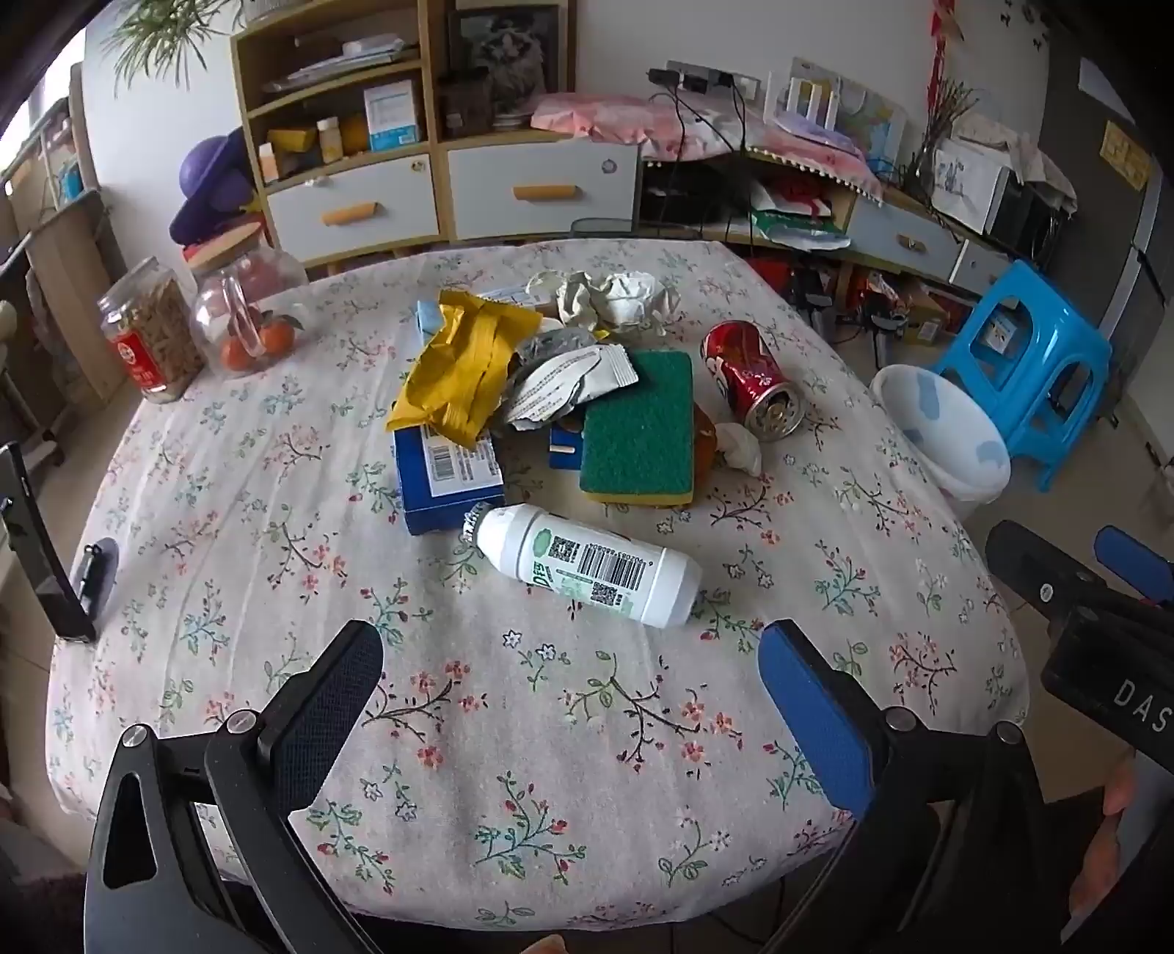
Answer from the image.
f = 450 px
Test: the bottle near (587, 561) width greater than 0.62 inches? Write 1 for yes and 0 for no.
1
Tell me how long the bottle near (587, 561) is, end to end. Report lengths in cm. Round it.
12 centimeters
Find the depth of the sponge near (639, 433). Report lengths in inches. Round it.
9 inches
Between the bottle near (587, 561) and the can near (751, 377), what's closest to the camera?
the bottle
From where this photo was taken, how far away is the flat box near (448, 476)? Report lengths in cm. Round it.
23 centimeters
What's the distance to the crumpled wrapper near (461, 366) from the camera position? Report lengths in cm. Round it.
26 centimeters
